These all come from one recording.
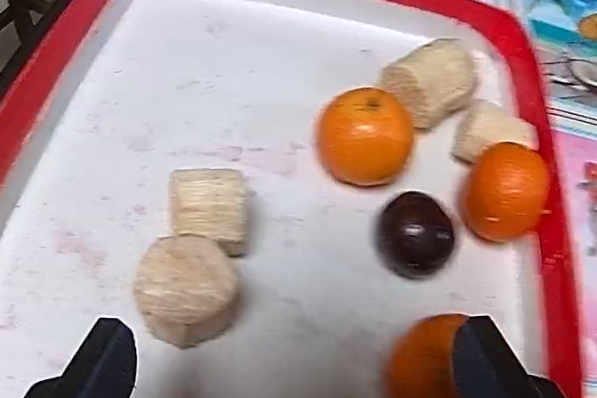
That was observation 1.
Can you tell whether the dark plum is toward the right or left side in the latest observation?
right
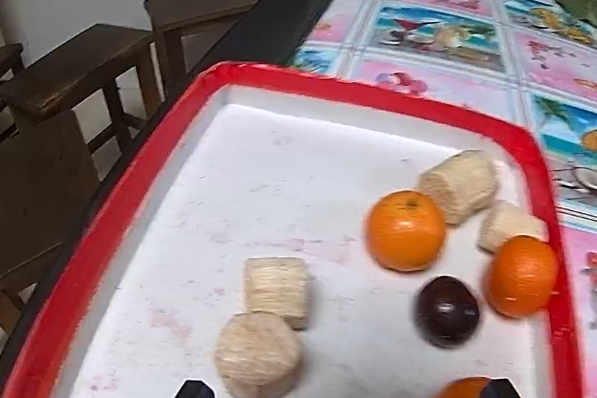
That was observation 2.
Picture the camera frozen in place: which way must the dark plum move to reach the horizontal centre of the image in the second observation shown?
left
